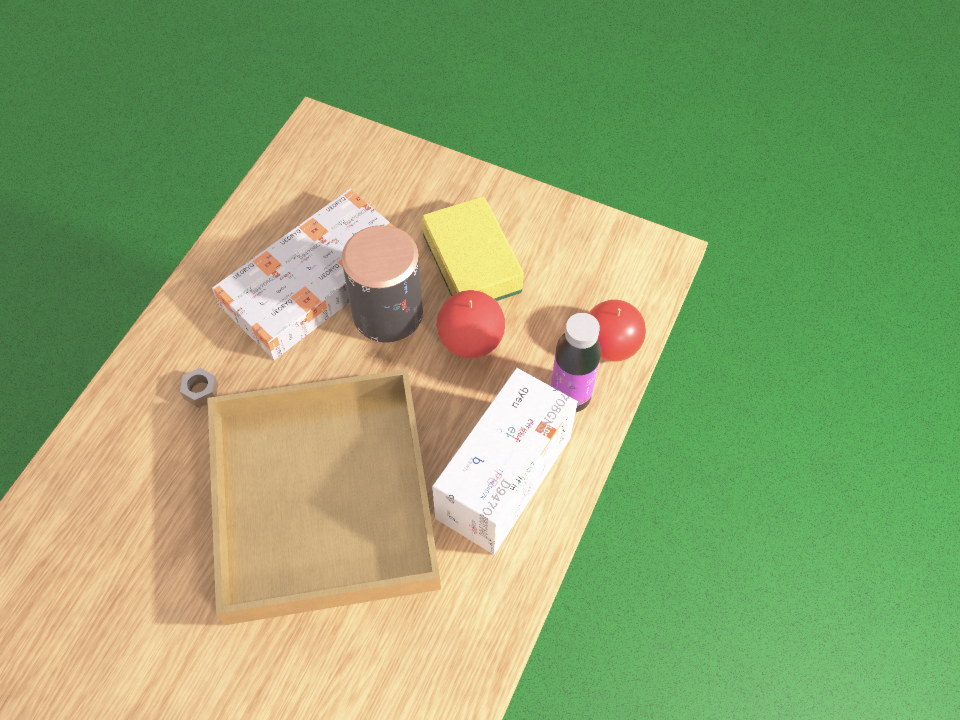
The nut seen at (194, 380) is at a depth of 100 centimetres.
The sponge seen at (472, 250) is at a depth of 105 centimetres.
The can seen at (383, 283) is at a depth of 94 centimetres.
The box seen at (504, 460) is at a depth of 88 centimetres.
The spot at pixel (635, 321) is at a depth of 99 centimetres.
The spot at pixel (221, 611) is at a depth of 86 centimetres.
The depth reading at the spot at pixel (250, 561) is 91 centimetres.
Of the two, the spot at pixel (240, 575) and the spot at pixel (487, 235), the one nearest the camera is the spot at pixel (240, 575).
